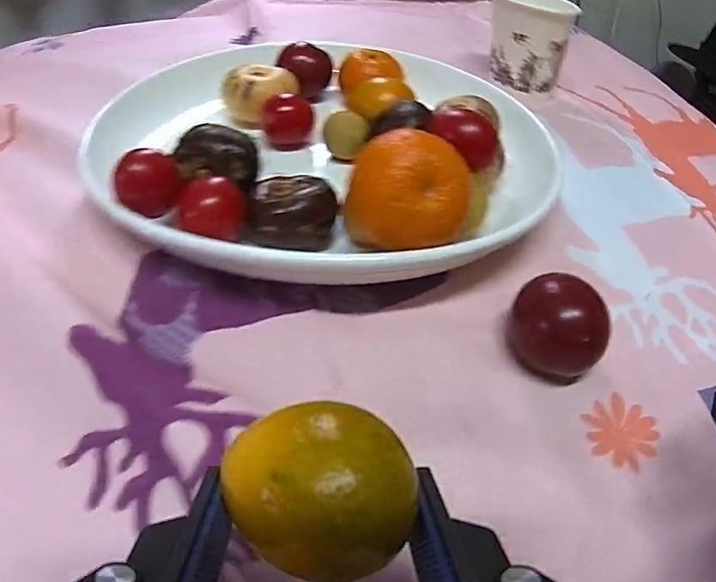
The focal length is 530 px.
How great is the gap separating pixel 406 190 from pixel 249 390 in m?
0.09

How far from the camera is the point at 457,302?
0.722 feet

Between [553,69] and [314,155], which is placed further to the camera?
[553,69]

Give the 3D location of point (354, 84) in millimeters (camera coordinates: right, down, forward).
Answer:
(0, -134, 323)

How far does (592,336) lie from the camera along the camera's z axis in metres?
0.18

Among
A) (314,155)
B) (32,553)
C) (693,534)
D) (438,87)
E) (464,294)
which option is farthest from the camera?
(438,87)

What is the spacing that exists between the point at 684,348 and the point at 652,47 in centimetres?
126.3

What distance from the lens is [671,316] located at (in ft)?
0.75

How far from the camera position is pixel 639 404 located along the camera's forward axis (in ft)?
0.62

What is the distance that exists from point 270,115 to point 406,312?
0.14m

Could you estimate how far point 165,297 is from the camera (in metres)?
0.21

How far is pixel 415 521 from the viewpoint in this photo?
0.10m

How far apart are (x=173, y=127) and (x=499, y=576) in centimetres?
30.1

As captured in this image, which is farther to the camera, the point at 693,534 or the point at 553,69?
the point at 553,69

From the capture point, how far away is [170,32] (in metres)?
0.46

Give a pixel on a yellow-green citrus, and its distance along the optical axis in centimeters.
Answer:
[318,491], 9.0 centimeters

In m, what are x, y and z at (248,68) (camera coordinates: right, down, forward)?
(-0.065, -0.140, 0.303)

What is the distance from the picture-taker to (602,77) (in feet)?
1.48
